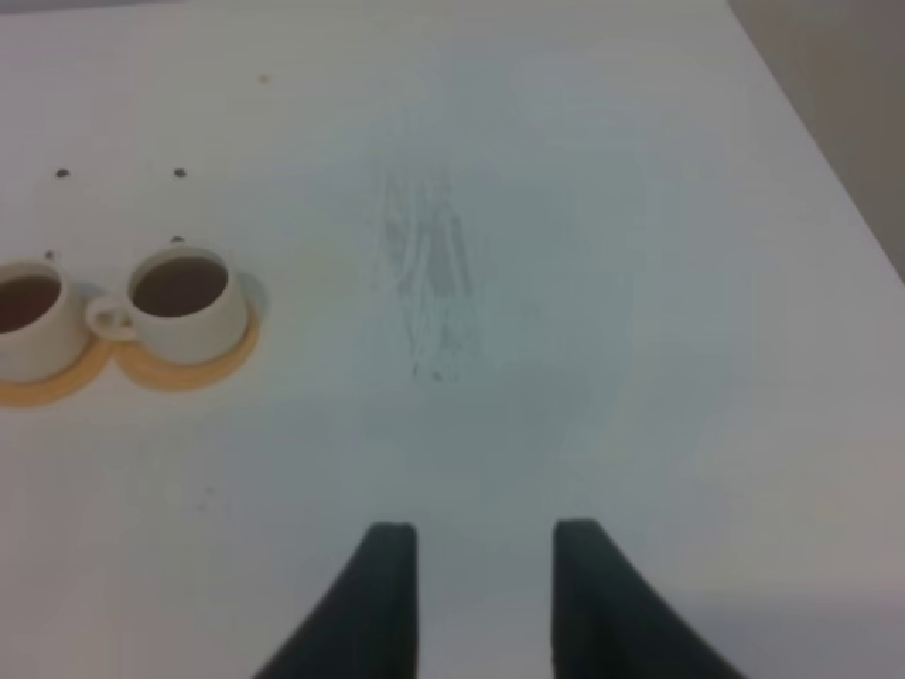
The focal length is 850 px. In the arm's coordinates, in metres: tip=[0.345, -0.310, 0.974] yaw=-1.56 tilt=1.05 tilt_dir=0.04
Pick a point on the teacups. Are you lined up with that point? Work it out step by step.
Teacups: at (28, 323)
Spot straight below the gripper: below the picture
Offset right in the picture ≈ -0.208 m
Offset up in the picture ≈ 0.204 m
Picture right, in the arm's axes = (cos(yaw), sin(yaw)) = (cos(-1.56), sin(-1.56)) = (0.011, -1.000)
Picture up, in the arm's axes = (-sin(yaw), cos(yaw)) = (1.000, 0.011)
Move = offset right × picture right + offset up × picture up = -0.208 × (0.011, -1.000) + 0.204 × (1.000, 0.011) = (0.202, 0.210) m
New position = tip + move = (0.345, -0.310) + (0.202, 0.210) = (0.547, -0.100) m
Length of the move = √(0.202² + 0.210²) = 0.291 m
Lined up (within 0.02 m)? 0.291 ≥ 0.02, so no
